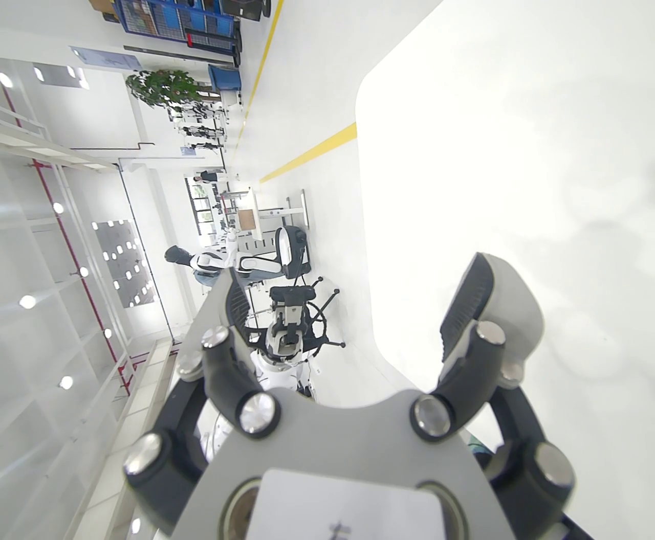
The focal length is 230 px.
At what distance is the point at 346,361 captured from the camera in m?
2.588

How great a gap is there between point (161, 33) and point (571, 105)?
18.761 feet

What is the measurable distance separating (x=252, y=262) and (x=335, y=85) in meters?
2.083

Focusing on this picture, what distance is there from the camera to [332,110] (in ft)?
5.937

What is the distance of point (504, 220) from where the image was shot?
0.828 ft

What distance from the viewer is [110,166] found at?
5.191m

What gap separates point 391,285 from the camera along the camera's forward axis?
461 millimetres

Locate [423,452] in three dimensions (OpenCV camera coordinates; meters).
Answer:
(0.017, 0.045, 0.051)

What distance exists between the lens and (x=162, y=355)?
5701 millimetres

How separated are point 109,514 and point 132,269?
4408 mm

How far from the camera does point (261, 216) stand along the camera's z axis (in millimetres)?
2848

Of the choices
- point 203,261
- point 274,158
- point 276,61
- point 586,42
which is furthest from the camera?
point 274,158

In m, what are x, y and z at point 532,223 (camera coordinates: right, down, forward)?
(0.187, -0.029, 0.230)

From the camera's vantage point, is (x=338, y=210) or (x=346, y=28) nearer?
(x=346, y=28)

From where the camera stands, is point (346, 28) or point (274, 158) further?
point (274, 158)

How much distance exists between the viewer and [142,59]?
12.682ft

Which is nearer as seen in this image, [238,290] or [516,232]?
[238,290]

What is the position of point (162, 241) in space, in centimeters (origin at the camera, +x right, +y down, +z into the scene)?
(-460.1, -26.8, 567.7)

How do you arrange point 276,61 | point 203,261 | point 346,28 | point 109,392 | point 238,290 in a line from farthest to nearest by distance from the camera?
1. point 109,392
2. point 276,61
3. point 203,261
4. point 346,28
5. point 238,290

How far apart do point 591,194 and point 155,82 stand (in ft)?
20.004

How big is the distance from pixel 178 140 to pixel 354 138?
247.46 inches

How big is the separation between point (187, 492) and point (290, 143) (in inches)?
124.46

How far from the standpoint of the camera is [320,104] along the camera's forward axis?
1972 millimetres
